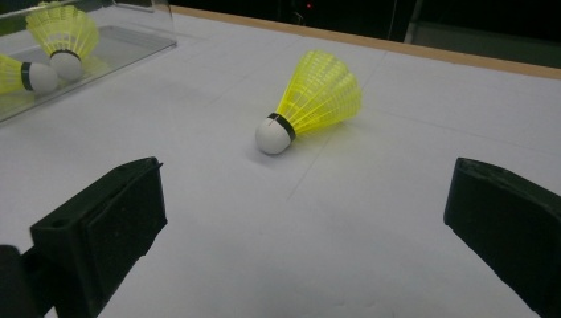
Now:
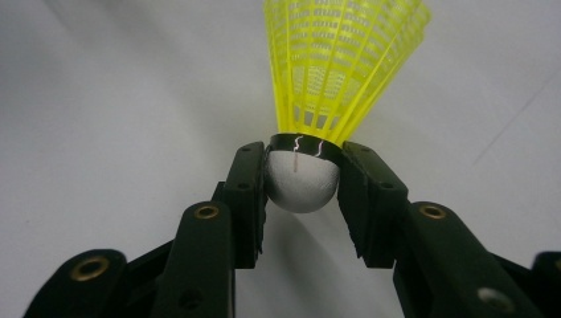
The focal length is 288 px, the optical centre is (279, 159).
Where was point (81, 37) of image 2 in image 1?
out of view
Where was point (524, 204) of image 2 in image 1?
[328, 220]
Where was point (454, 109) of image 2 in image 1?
[272, 162]
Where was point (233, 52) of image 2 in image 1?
[79, 166]
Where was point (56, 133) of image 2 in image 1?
out of view
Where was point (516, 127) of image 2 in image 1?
[320, 163]
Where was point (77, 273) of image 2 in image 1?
on the gripper
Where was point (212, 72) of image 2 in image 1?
[56, 189]
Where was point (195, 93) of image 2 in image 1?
[36, 213]
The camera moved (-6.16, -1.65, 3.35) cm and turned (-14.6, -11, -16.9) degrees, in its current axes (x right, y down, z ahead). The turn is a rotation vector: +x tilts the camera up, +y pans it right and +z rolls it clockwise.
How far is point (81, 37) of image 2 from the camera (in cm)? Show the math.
Same point in image 1: out of view, so can't triangulate
Depth ≈ 18.5 cm
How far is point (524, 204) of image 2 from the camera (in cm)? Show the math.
Same point in image 1: (328, 220)
Lens distortion: small
Corrected for the turn = (328, 220) rotated by (14.6, 11, 16.9) degrees = (375, 168)
Shift in x = 375 − 524 = -149 px
Pixels from centre = 375 − 279 = 96 px
Depth = (focal length × move right − pixels from centre × move ahead) ÷ shift = (288 × (-6.16) − 96 × 3.35) ÷ (-149) = (-1774.08 − 321.6) ÷ (-149) = -2095.68 ÷ (-149) = 14.1 cm
